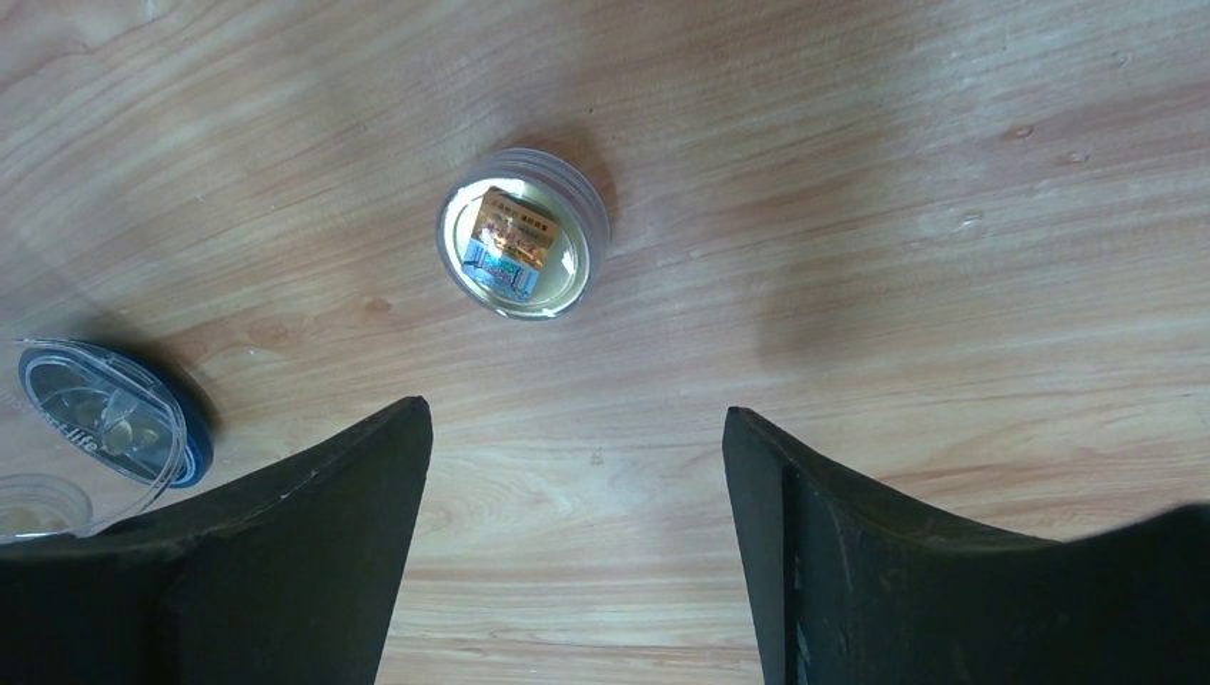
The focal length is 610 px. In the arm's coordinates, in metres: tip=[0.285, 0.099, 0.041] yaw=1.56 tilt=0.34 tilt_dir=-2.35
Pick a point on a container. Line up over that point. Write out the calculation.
Container: at (522, 220)
Going straight down, the gripper lands at: (603, 343)
Offset right in the image ≈ -0.013 m
Offset up in the image ≈ 0.044 m
Image right, in the arm's axes = (cos(yaw), sin(yaw)) = (cos(1.56), sin(1.56)) = (0.011, 1.000)
Image up, in the arm's axes = (-sin(yaw), cos(yaw)) = (-1.000, 0.011)
Move = offset right × image right + offset up × image up = -0.013 × (0.011, 1.000) + 0.044 × (-1.000, 0.011) = (-0.044, -0.013) m
Goal = tip + move = (0.285, 0.099) + (-0.044, -0.013) = (0.241, 0.086) m
Distance to move = √((-0.044)² + (-0.013)²) = 0.046 m
Lined up before moving (within 0.02 m)? 0.046 ≥ 0.02, so no
